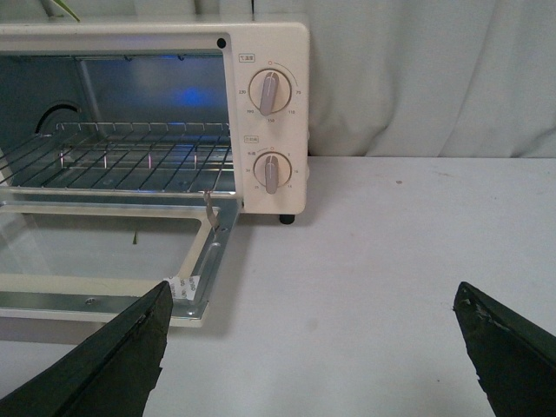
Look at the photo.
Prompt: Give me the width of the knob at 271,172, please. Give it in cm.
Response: Approx. 3.4 cm

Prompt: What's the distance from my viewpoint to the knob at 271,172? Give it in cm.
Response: Approx. 31.5 cm

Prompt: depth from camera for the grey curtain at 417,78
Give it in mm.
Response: Approx. 471 mm

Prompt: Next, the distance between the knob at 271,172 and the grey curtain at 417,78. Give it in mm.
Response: Approx. 291 mm

